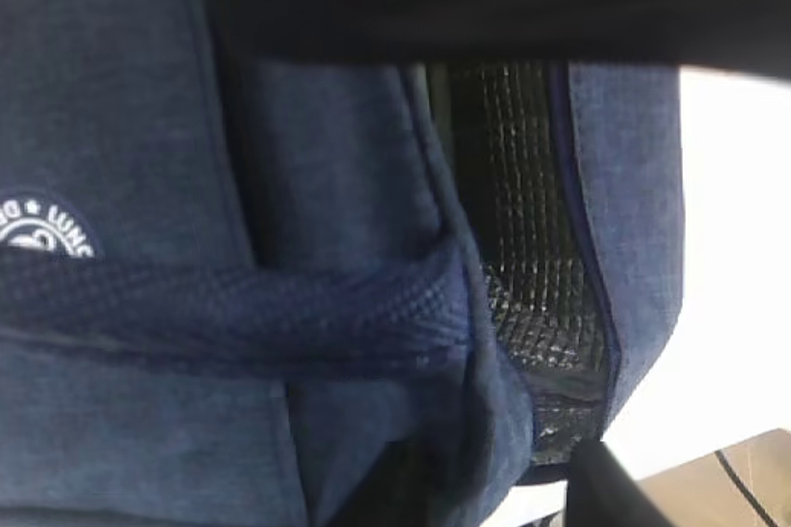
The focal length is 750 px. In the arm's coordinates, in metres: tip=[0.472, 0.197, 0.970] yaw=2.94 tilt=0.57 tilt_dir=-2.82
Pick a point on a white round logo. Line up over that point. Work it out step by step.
White round logo: at (34, 220)
Going straight down, the gripper lands at: (240, 330)
Error right in the image ≈ -0.064 m
Error up in the image ≈ 0.043 m
Image right, in the arm's axes = (cos(yaw), sin(yaw)) = (cos(2.94), sin(2.94)) = (-0.980, 0.200)
Image up, in the arm's axes = (-sin(yaw), cos(yaw)) = (-0.200, -0.980)
Move = error right × image right + error up × image up = -0.064 × (-0.980, 0.200) + 0.043 × (-0.200, -0.980) = (0.054, -0.055) m
New position = tip + move = (0.472, 0.197) + (0.054, -0.055) = (0.526, 0.142) m
Length of the move = √(0.054² + (-0.055)²) = 0.077 m
Already lined up (within 0.02 m)? 0.077 ≥ 0.02, so no
